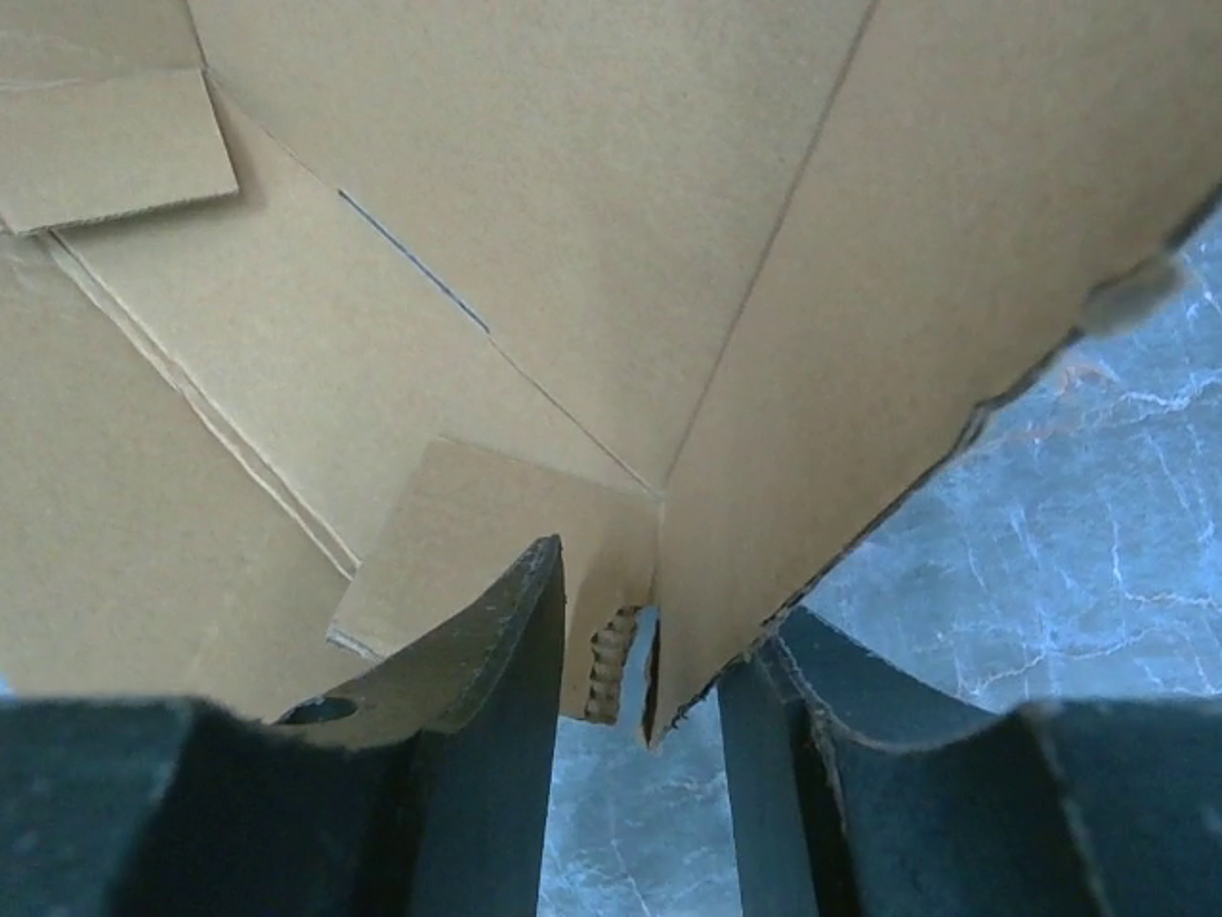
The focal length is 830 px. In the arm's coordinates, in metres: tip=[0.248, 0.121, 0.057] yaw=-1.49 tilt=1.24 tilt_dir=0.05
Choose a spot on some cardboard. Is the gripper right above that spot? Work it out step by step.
Cardboard: at (100, 151)
Going straight down, the gripper lands at: (627, 583)
Error right in the image ≈ -0.127 m
Error up in the image ≈ 0.102 m
Image right, in the arm's axes = (cos(yaw), sin(yaw)) = (cos(-1.49), sin(-1.49)) = (0.081, -0.997)
Image up, in the arm's axes = (-sin(yaw), cos(yaw)) = (0.997, 0.081)
Move = error right × image right + error up × image up = -0.127 × (0.081, -0.997) + 0.102 × (0.997, 0.081) = (0.091, 0.135) m
Goal = tip + move = (0.248, 0.121) + (0.091, 0.135) = (0.339, 0.256) m
Distance to move = √(0.091² + 0.135²) = 0.163 m
Lined up (within 0.02 m)? 0.163 ≥ 0.02, so no
